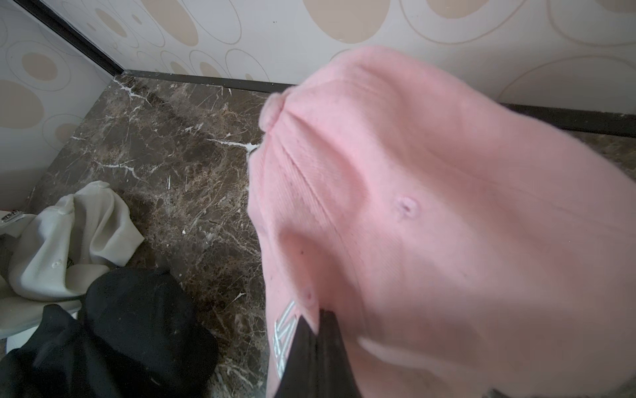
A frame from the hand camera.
What's nearer the camera in this picture, the point at (82, 128) or the point at (140, 373)? Answer: The nearer one is the point at (140, 373).
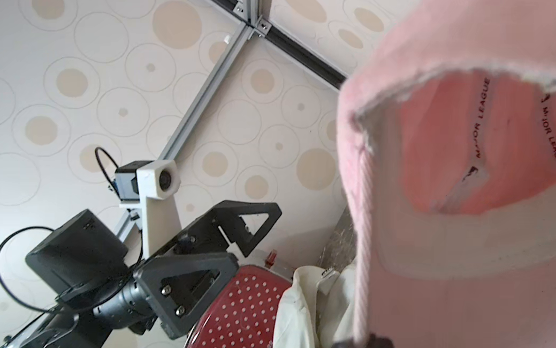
What's nearer the camera in this picture, the point at (207, 36) or the point at (112, 264)? Answer: The nearer one is the point at (112, 264).
